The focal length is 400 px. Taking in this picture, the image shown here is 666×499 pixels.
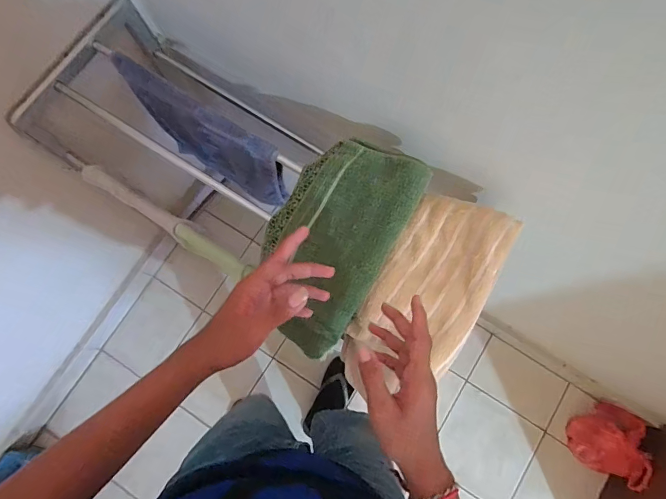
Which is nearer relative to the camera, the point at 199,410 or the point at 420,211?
the point at 420,211

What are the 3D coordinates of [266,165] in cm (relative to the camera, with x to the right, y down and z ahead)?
(-11.8, -14.9, 70.5)

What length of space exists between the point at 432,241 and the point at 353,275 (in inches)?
5.13

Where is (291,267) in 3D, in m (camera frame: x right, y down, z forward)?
(-0.045, 0.019, 0.427)

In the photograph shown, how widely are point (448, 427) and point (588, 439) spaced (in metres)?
0.42

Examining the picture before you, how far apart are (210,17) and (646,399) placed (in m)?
1.38

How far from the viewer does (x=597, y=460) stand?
1.23 meters

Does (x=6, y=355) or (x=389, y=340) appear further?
(x=6, y=355)

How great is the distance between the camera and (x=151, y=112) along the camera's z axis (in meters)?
0.81

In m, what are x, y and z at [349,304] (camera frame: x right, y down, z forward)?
(0.024, 0.083, 0.603)

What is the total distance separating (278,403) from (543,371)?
2.893 feet

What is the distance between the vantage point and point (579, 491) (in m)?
1.31

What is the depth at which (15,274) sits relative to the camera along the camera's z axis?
2.934ft

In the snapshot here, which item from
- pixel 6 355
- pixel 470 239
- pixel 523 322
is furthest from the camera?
pixel 523 322

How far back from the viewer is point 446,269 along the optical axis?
1.915 feet

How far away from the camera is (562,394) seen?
1.30 meters

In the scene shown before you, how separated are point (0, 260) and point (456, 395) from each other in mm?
1303

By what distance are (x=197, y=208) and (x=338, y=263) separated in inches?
35.64

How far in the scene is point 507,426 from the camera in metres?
1.29

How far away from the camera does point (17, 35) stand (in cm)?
73.0

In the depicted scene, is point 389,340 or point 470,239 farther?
point 470,239

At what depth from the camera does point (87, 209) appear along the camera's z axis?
971mm

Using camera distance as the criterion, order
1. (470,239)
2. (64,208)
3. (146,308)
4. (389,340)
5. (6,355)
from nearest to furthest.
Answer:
(389,340) < (470,239) < (64,208) < (6,355) < (146,308)
